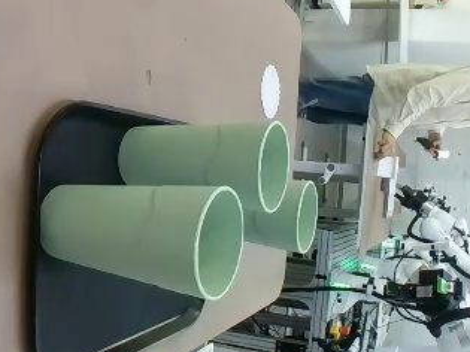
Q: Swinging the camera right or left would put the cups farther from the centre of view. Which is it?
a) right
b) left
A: a) right
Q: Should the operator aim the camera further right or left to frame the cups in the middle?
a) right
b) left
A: b) left
